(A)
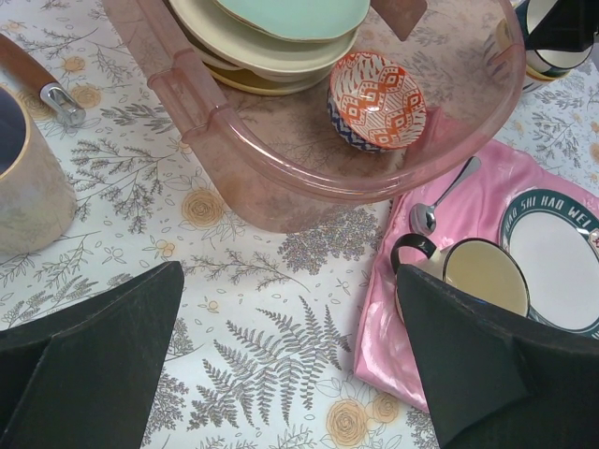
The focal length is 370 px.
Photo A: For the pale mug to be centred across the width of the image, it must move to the left.
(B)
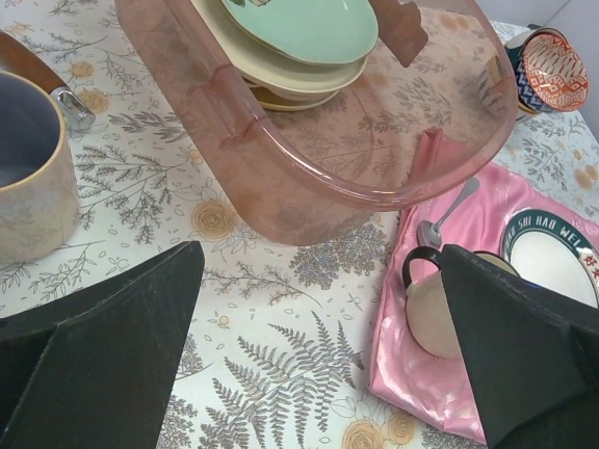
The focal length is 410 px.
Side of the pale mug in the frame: left.
